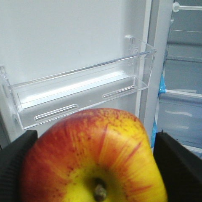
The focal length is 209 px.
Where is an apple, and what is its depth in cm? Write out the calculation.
Pixel: (94, 162)
Edge pixels: (27, 155), (153, 155)
Span in pixels = 153 - 27 = 126 px
True span ≈ 5.5 cm
Distance = focal length × true span / span in pixels = 209 × 5.5 / 126 = 9.1 cm
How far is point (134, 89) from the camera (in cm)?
42.0
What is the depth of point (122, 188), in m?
0.085
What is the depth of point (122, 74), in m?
0.466
